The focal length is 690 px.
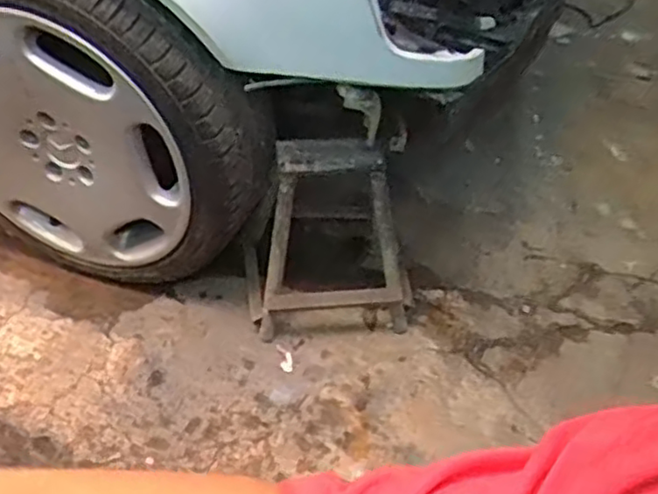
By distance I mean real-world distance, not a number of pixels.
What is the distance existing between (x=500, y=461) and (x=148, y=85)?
30.90 inches

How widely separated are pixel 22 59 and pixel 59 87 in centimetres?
6.4

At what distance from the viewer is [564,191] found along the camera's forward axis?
5.358 feet

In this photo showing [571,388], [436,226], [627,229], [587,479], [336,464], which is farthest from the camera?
[627,229]

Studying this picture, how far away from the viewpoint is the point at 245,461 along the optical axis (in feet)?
3.492

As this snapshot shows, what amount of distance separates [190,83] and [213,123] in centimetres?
6.7

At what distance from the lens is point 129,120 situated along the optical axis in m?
1.034

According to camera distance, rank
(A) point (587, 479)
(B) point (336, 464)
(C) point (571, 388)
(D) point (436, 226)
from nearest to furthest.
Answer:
(A) point (587, 479)
(B) point (336, 464)
(C) point (571, 388)
(D) point (436, 226)

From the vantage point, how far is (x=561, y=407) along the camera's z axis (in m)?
1.179

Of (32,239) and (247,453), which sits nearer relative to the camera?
(247,453)

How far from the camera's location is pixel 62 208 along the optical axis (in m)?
1.229

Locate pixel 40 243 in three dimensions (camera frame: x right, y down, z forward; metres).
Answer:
(-0.551, -0.006, 1.313)

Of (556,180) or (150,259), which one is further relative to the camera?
(556,180)

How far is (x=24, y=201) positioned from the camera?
4.069 ft

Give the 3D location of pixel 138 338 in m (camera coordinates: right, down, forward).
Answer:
(-0.340, 0.164, 1.230)

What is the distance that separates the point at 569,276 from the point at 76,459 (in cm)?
100.3

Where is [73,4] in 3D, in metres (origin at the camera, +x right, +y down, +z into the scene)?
(-0.347, -0.330, 0.936)

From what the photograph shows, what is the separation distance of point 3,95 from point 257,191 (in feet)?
1.412

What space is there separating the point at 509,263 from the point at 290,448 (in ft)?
2.106

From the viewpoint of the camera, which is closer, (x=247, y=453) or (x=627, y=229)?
(x=247, y=453)

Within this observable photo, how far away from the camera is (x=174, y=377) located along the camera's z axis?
116.9cm

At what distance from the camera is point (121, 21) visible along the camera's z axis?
0.954 m

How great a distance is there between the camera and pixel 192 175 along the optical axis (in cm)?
106.5
